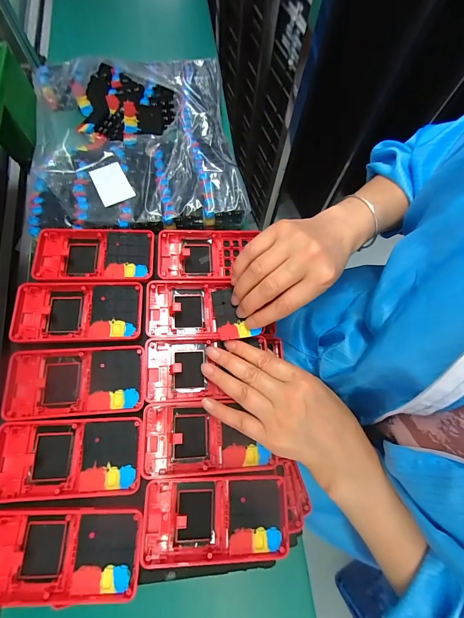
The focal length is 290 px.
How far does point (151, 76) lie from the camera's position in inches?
17.49

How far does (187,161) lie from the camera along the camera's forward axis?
1.338 ft

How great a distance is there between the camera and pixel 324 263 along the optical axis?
0.252 metres

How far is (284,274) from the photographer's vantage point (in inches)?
10.08

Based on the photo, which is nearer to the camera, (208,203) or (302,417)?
(302,417)

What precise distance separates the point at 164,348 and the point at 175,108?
0.385m

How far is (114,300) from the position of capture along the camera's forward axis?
0.308 m

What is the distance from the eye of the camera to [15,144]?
0.417m

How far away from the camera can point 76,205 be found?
1.240 ft

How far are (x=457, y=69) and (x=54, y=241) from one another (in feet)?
3.057

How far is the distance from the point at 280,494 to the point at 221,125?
18.82 inches

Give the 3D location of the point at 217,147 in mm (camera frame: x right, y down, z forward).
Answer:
(-20, -228, 415)

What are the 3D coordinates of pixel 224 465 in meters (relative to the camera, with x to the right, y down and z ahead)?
(-0.006, 0.142, 0.267)

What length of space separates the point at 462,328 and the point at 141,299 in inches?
10.92

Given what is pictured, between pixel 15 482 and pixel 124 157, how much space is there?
40.2 centimetres

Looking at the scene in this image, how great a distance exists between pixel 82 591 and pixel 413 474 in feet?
0.882

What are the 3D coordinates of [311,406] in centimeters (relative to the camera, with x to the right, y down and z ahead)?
(6.9, 8.4, 25.3)

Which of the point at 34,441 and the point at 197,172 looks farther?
the point at 197,172

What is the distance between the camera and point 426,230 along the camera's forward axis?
28.7 cm

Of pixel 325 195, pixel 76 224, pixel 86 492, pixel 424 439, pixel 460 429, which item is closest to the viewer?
pixel 460 429

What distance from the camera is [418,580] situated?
9.53 inches

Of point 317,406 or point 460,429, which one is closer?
point 460,429

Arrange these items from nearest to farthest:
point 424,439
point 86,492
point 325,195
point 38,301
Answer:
point 424,439, point 86,492, point 38,301, point 325,195
